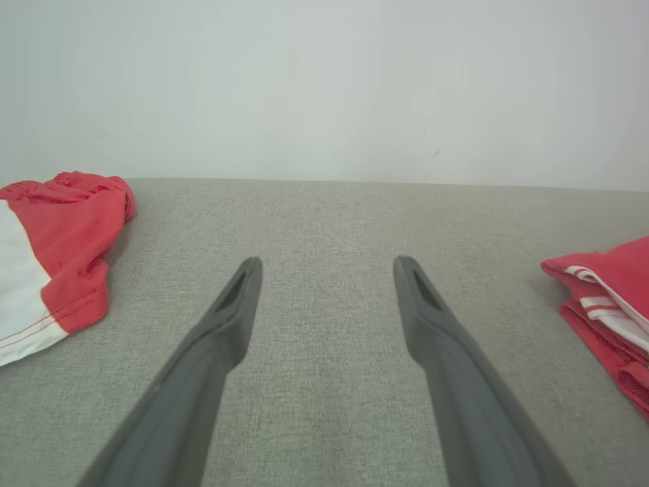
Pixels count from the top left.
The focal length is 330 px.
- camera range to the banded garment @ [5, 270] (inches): 8.9
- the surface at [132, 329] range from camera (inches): 8.4
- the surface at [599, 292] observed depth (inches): 8.7
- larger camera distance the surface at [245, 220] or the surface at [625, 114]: surface at [625, 114]
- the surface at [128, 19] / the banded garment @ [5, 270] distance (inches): 16.4
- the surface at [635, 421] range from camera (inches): 7.2
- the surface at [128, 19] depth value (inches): 18.3
